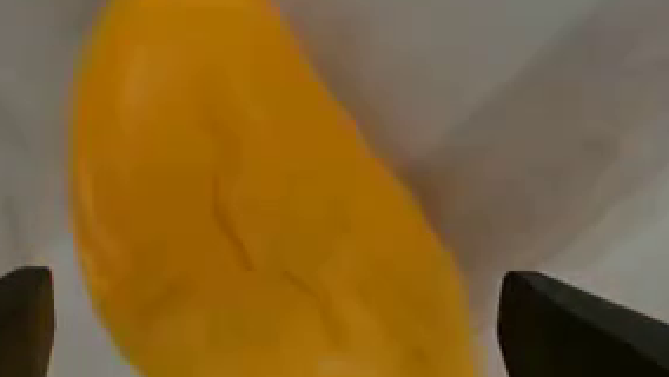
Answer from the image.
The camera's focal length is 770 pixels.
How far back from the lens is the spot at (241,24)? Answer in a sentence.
The camera sees the spot at (241,24) at a depth of 11.7 centimetres.

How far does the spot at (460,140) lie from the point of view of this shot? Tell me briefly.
The spot at (460,140) is at a depth of 15.7 centimetres.

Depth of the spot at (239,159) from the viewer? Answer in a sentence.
The distance from the camera to the spot at (239,159) is 11.5 centimetres.

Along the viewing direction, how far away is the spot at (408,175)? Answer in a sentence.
From the look of it, the spot at (408,175) is 16.0 centimetres from the camera.

